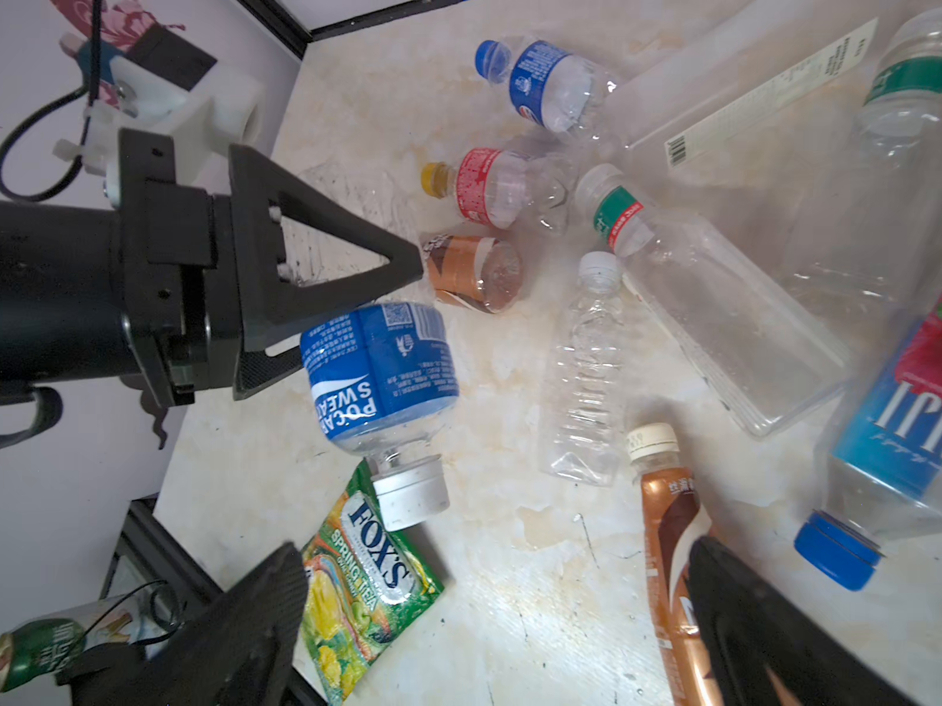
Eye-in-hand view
<question>Suppose a toss meant for the Fiji bottle at (x=937, y=415) hit the blue-labelled Pocari Sweat bottle at (x=381, y=372) instead. Did it go wide to the left or right of the target, as seen by the camera?</question>
<answer>Left.</answer>
<question>If the blue-labelled Pocari Sweat bottle at (x=381, y=372) is dragged toward the Fiji bottle at (x=937, y=415), which side of the blue-labelled Pocari Sweat bottle at (x=381, y=372) trails, right or left?</question>
<answer>Left.</answer>
